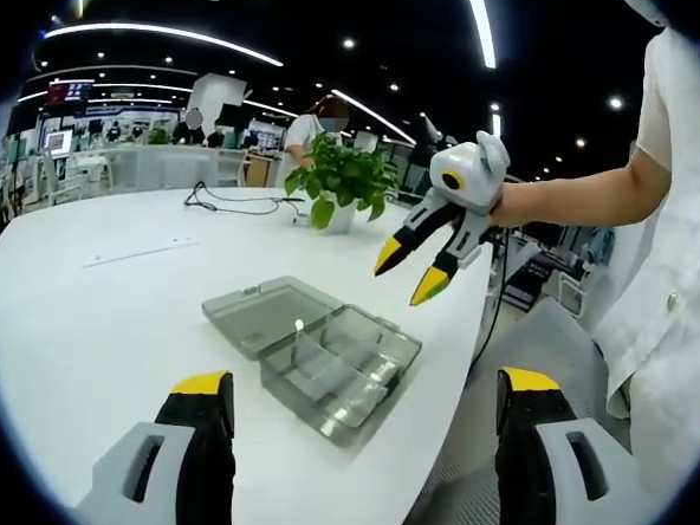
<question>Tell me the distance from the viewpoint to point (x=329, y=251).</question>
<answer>About 63.6 cm.</answer>
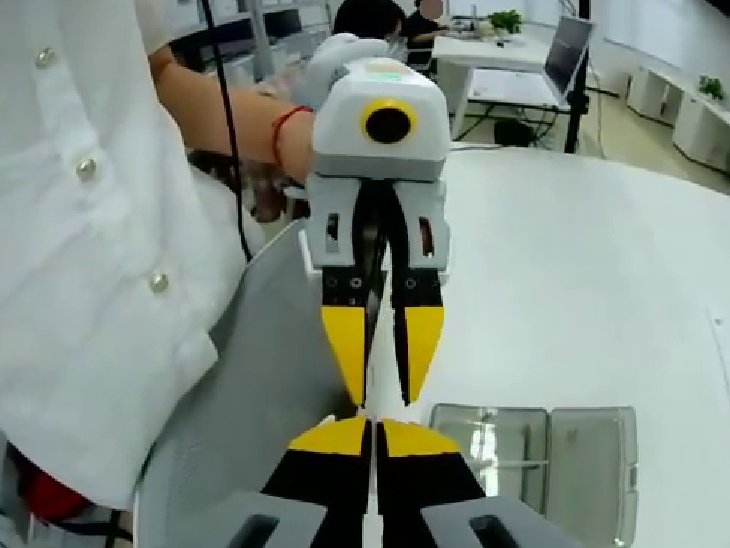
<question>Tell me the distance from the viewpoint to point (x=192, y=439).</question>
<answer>About 20.3 cm.</answer>
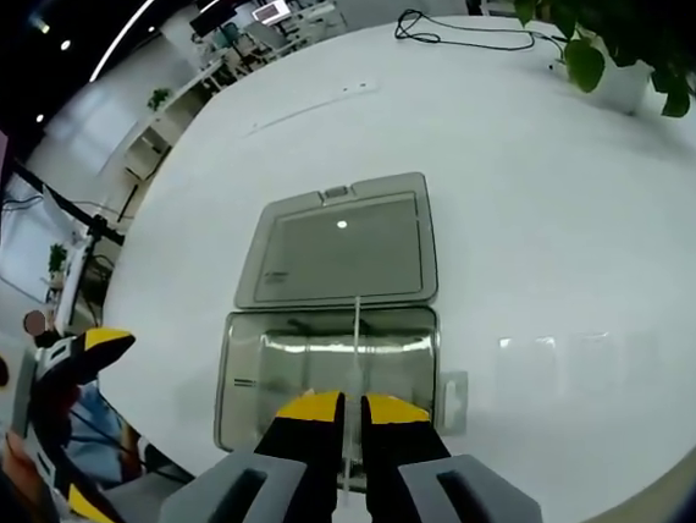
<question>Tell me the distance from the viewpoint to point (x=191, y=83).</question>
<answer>About 243.0 cm.</answer>
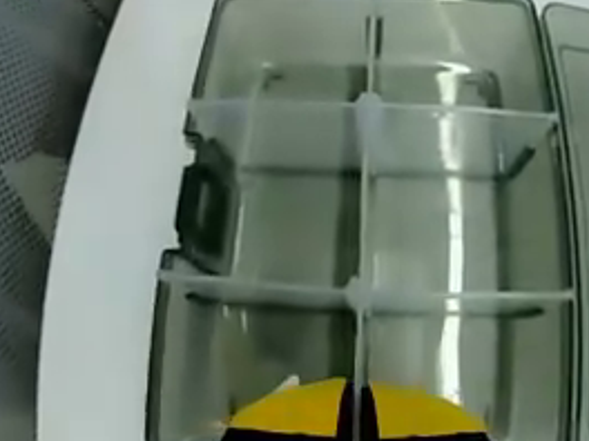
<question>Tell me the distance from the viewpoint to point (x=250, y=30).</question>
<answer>About 16.9 cm.</answer>
